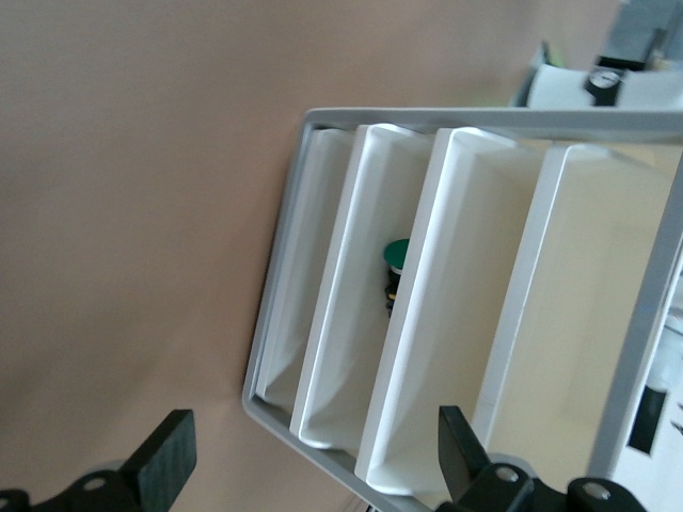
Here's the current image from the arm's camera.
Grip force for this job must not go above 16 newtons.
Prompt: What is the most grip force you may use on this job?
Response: 16 newtons

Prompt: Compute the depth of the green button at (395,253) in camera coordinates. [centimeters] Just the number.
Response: 36.3

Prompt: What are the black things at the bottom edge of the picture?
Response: They look like the black jaws of your own gripper.

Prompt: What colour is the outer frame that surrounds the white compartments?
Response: The outer frame is grey.

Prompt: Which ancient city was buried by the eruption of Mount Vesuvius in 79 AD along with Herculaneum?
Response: Pompeii was buried by that eruption along with Herculaneum.

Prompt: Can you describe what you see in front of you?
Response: I see a grey-framed unit with white open bins on a tan surface, a small green-topped object in one of the bins, and black gripper jaws along the bottom edge.

